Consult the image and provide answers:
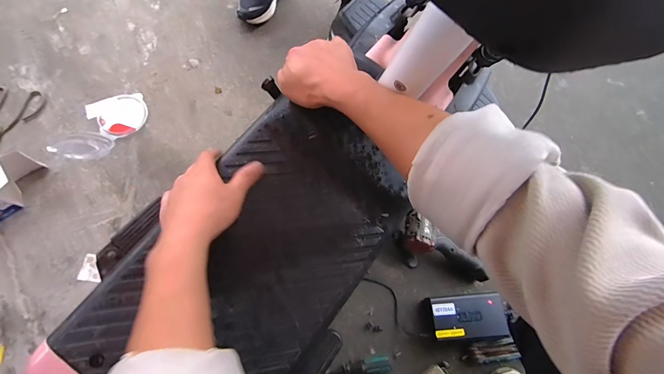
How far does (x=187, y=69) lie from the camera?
33.51 inches

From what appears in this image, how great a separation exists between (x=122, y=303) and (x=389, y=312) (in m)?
0.488

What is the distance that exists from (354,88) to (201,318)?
0.266 meters

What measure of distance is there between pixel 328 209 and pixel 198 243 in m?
0.172

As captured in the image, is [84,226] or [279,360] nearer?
[279,360]

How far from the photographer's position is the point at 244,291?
15.19 inches

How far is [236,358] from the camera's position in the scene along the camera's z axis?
0.895 ft

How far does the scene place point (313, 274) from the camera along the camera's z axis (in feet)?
1.328

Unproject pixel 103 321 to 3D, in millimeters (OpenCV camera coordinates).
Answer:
(-250, 148, 354)

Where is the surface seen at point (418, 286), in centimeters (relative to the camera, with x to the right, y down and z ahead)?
(18.4, 21.1, 68.5)

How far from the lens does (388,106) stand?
1.061 ft

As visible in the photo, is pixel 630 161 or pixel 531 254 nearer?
pixel 531 254

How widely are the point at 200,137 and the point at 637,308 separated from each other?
2.646 feet

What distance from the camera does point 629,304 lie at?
0.573ft

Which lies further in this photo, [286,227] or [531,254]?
[286,227]

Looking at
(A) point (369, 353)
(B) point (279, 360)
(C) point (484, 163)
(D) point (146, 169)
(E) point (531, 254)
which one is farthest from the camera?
(D) point (146, 169)

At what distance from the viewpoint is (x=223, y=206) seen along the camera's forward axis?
1.105 feet

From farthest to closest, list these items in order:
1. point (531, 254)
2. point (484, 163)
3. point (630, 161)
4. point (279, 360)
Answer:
point (630, 161), point (279, 360), point (484, 163), point (531, 254)

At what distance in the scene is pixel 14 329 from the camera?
621mm

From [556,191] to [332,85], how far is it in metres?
0.234

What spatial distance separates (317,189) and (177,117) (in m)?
0.557

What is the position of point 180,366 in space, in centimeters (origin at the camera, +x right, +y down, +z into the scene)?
(-11.0, 13.1, 23.6)

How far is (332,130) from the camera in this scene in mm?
418
